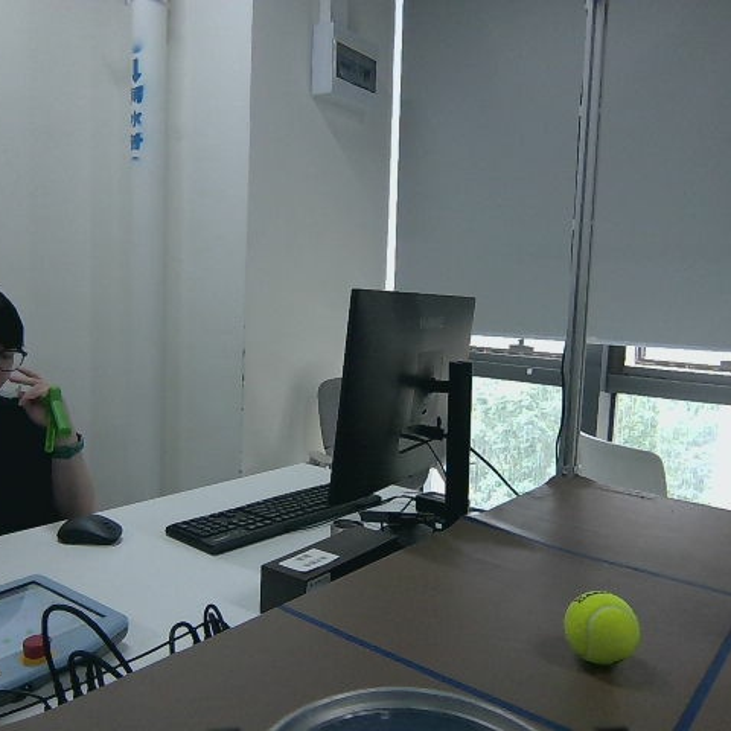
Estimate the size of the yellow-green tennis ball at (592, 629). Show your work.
Real span ~ 6.8 cm
Opposite edges: (566, 639), (636, 615)
Span in the image = sqrt((636 - 566)**2 + (639 - 615)**2) = 74 px
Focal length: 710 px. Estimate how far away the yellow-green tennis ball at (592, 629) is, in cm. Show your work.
Depth = focal length * real span / span in the image = 710 * 6.8 / 74 = 65.2 cm
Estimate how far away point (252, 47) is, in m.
2.27
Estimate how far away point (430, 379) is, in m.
1.25
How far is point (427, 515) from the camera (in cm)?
128.0
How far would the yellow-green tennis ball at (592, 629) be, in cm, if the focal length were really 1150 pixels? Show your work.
Depth = focal length * real span / span in the image = 1150 * 6.8 / 74 = 105.7 cm
